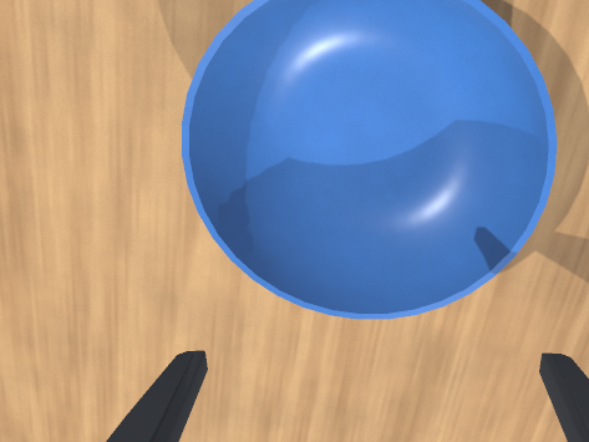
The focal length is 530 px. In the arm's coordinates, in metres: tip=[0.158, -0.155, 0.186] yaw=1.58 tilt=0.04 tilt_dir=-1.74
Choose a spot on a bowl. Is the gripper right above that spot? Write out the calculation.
Bowl: at (369, 141)
Going straight down, the gripper lands at: (385, 151)
Error right in the image ≈ -0.008 m
Error up in the image ≈ 0.005 m
Image right, in the arm's axes = (cos(yaw), sin(yaw)) = (cos(1.58), sin(1.58)) = (-0.009, 1.000)
Image up, in the arm's axes = (-sin(yaw), cos(yaw)) = (-1.000, -0.009)
Move = error right * image right + error up * image up = -0.008 * (-0.009, 1.000) + 0.005 * (-1.000, -0.009) = (-0.005, -0.008) m
Goal = tip + move = (0.158, -0.155) + (-0.005, -0.008) = (0.153, -0.163) m
Distance to move = sqrt((-0.005)^2 + (-0.008)^2) = 0.009 m
Lined up (within 0.02 m)? 0.009 < 0.02, so yes
